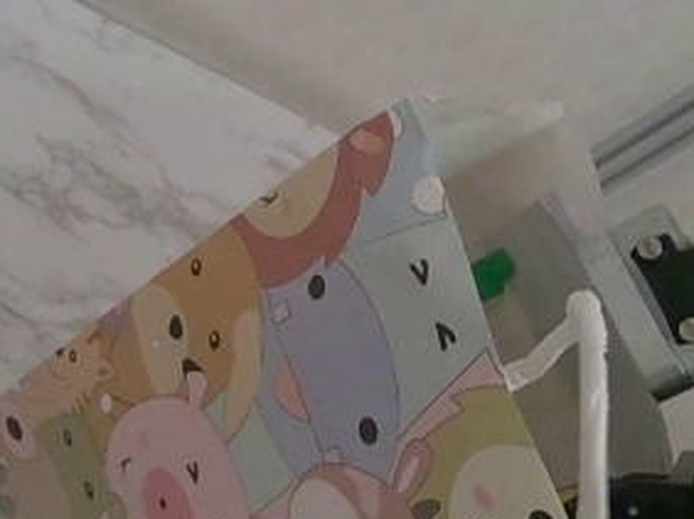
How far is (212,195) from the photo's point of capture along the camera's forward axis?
627 millimetres

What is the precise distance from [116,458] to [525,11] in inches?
22.96

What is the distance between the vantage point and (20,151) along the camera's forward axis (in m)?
0.510

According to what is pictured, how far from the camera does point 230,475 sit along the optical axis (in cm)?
25.7

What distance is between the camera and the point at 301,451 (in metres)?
0.240

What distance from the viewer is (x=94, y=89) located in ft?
1.928

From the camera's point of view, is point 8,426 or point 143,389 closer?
point 143,389

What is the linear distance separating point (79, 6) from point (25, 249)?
213 mm

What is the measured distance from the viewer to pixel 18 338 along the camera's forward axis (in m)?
0.445

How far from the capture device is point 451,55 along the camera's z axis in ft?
2.607

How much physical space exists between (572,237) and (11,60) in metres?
0.408

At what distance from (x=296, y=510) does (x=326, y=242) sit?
0.071 metres

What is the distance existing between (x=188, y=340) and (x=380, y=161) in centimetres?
8.6

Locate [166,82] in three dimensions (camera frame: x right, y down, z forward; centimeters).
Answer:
(-12.4, -12.0, 65.3)

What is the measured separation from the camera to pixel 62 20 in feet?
1.956

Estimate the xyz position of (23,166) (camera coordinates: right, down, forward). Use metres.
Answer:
(-0.174, -0.050, 0.506)

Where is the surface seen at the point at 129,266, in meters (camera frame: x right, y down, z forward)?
(-0.122, 0.004, 0.530)

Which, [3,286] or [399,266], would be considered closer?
[399,266]

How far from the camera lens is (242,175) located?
2.189ft

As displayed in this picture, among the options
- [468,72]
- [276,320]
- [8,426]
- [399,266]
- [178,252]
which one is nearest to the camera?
[399,266]

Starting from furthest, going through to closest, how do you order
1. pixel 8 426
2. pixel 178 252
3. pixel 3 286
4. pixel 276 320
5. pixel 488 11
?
pixel 488 11 > pixel 178 252 > pixel 3 286 > pixel 8 426 > pixel 276 320

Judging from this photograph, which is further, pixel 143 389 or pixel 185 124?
pixel 185 124

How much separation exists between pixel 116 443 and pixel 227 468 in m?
0.045
